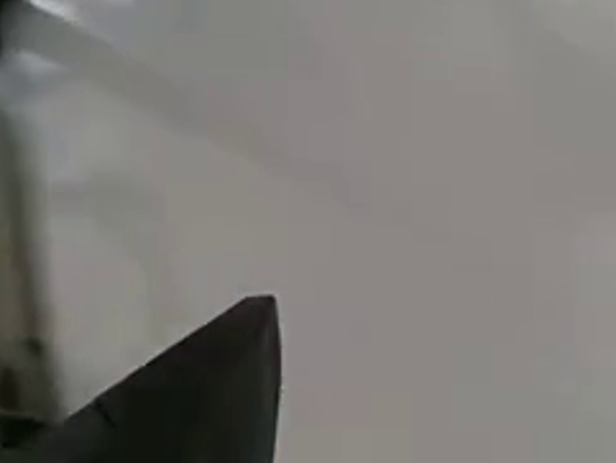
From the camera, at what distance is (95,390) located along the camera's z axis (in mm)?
549

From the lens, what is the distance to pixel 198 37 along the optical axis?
58.4 cm

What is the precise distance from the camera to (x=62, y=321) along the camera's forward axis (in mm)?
593

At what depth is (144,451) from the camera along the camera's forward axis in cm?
6.7

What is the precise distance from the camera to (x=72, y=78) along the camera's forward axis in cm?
67.2

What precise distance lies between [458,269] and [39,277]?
34.8 centimetres

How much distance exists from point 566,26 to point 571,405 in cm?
18.4

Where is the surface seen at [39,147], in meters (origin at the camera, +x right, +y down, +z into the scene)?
(-0.211, -0.068, 0.674)

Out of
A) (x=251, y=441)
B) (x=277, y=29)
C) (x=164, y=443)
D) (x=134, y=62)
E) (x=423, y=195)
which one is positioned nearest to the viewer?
(x=164, y=443)

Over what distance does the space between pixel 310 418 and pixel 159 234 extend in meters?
0.179

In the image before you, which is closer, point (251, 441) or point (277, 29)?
point (251, 441)

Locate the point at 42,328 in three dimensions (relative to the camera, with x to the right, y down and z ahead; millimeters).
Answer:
(-186, 68, 604)

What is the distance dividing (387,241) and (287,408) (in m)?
0.104

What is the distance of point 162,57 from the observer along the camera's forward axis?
23.75 inches

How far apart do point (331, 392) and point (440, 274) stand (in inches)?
3.35

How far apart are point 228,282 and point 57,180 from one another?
0.213m

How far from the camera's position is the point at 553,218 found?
377mm

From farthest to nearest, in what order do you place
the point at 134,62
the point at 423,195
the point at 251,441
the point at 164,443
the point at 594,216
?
the point at 134,62 → the point at 423,195 → the point at 594,216 → the point at 251,441 → the point at 164,443

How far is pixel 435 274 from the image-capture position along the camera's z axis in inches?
16.15

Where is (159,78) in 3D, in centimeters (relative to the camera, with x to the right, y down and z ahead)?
(-10.5, -11.0, 59.9)

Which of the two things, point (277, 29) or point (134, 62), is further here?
point (134, 62)

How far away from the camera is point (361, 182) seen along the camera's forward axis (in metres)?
0.457

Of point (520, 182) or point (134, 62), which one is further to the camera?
point (134, 62)
